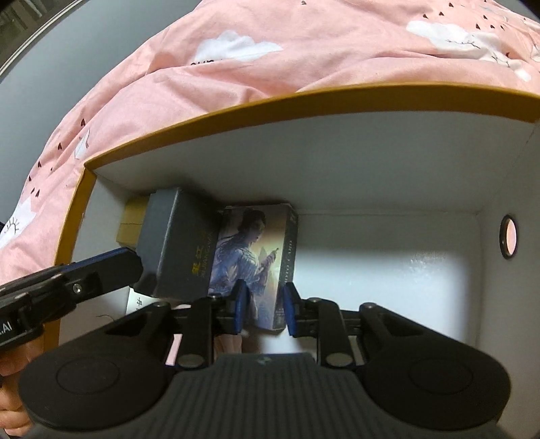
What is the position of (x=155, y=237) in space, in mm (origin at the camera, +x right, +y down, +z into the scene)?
(-70, 6, 151)

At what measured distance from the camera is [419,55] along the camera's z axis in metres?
0.206

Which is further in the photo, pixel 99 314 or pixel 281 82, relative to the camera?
pixel 281 82

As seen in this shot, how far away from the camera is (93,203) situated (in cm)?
18.0

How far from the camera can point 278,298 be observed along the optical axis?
0.162 metres

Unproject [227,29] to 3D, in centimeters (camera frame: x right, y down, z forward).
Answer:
(-5.6, -29.0, 28.3)

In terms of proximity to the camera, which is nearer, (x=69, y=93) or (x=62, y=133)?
(x=62, y=133)

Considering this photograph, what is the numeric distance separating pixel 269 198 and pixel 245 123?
8.0 centimetres

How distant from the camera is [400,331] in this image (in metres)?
0.071

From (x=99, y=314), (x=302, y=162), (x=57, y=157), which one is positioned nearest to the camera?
(x=302, y=162)

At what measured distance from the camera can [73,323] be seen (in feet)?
0.510

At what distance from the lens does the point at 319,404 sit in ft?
0.130

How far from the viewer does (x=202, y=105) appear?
10.54 inches

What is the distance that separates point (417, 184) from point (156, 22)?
1763mm

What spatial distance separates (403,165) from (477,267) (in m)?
0.096

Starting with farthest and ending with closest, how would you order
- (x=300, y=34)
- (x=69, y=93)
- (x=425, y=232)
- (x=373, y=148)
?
(x=69, y=93) → (x=300, y=34) → (x=425, y=232) → (x=373, y=148)

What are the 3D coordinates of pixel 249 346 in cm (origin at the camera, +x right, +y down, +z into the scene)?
(-1.2, 8.9, 17.5)

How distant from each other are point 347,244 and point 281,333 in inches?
3.10

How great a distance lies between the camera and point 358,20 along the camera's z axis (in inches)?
9.30

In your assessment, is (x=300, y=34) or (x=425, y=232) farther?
(x=300, y=34)

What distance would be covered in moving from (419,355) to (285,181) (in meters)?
0.116

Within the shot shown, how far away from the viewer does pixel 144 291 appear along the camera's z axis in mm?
140

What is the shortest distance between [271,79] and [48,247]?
0.300m
